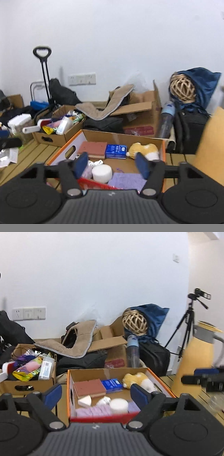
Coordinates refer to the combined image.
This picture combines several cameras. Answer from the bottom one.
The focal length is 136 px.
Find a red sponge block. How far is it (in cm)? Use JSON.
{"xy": [90, 387], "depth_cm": 45.8}
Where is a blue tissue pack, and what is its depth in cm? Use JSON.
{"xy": [111, 384], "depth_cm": 49.3}
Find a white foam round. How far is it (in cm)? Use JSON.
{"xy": [119, 405], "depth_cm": 37.5}
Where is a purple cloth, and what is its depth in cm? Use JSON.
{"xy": [90, 411], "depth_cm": 34.7}
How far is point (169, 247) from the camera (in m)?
0.885
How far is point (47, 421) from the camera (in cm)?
6.3
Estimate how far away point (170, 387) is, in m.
0.526
